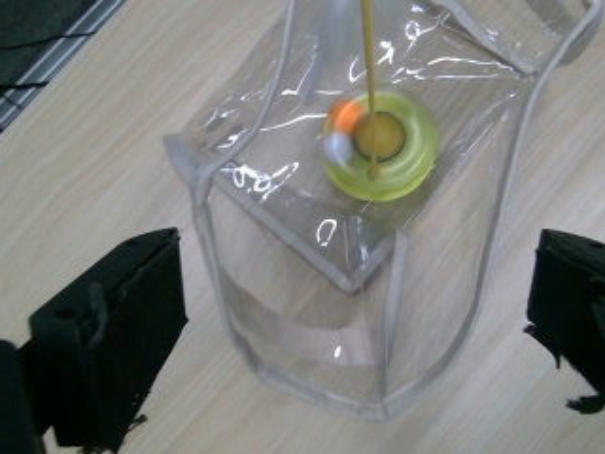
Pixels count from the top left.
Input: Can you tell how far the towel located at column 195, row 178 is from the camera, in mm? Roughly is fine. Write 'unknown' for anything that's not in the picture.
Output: unknown
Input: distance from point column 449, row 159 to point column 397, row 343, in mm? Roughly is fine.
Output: 158 mm
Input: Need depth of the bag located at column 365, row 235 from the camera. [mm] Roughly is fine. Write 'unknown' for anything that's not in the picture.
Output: 338 mm
